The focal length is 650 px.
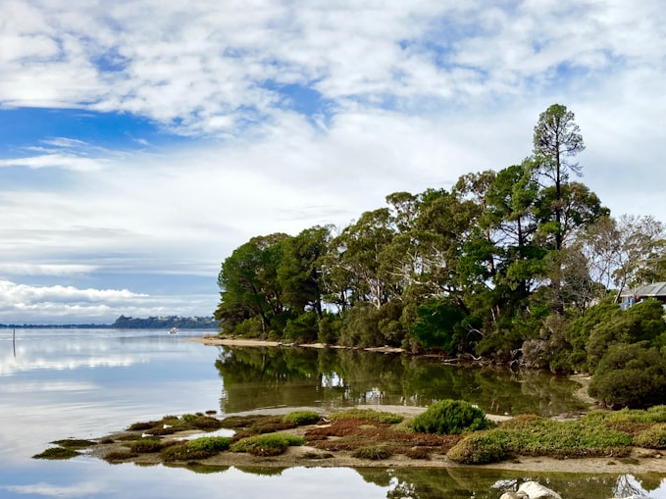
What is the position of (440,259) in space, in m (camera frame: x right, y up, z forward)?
(9.58, -0.87, 56.70)

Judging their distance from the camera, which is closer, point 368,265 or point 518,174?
point 518,174

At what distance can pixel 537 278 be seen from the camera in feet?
159

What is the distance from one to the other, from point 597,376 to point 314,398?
1311cm

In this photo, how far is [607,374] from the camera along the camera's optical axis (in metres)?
23.7

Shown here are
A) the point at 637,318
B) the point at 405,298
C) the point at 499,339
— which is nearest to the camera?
the point at 637,318

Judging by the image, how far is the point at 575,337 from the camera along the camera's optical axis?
38595mm

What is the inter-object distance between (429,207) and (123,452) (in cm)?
4180

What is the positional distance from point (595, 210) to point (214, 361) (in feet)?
114

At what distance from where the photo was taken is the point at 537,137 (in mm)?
51571

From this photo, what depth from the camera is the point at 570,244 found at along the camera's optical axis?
4667cm

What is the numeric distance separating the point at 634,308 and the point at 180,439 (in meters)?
23.4

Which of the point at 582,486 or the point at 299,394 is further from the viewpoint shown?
the point at 299,394

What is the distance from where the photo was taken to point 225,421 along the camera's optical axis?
23599mm

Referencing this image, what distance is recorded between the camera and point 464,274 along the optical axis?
171ft

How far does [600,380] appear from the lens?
23601mm

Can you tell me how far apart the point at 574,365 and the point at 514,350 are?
31.4 feet

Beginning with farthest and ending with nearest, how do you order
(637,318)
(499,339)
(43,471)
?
(499,339), (637,318), (43,471)

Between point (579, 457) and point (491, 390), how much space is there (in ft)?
55.9

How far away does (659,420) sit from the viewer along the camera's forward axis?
61.7 ft

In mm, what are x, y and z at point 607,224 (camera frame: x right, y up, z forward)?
(18858, 1750, 43256)

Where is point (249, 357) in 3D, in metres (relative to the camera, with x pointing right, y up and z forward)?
(-7.91, -10.32, 62.51)

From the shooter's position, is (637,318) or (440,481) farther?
(637,318)
